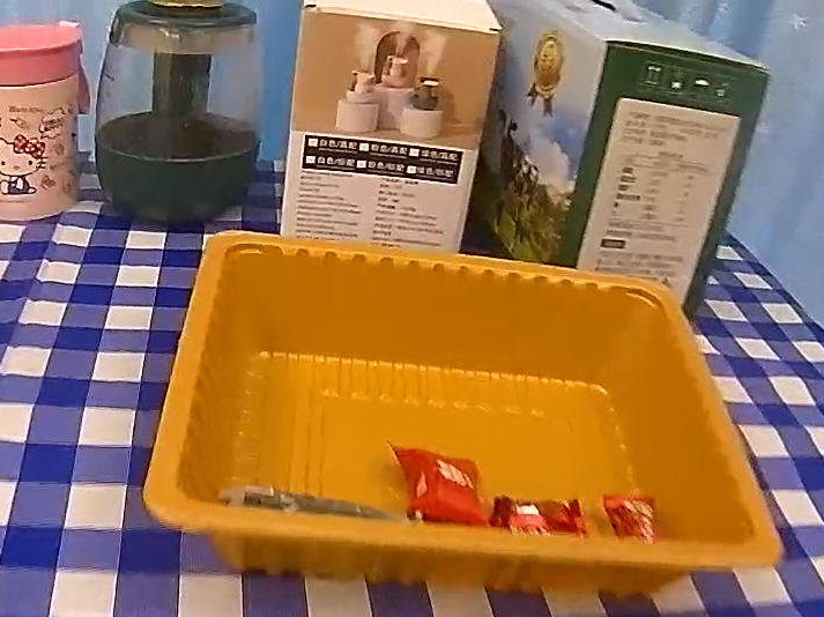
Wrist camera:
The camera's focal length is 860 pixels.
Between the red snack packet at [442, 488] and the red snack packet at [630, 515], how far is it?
100 mm

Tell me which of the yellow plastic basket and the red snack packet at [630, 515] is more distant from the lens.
the yellow plastic basket

